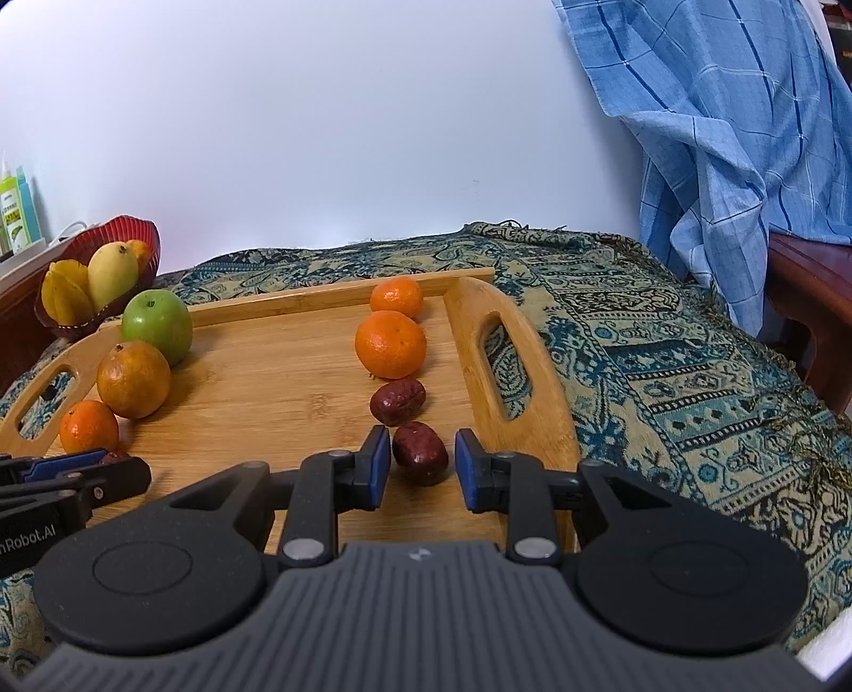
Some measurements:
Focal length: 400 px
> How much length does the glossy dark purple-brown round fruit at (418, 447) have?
30mm
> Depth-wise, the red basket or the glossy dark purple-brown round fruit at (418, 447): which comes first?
the glossy dark purple-brown round fruit
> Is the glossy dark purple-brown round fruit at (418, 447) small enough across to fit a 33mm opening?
yes
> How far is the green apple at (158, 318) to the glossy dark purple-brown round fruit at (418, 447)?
209mm
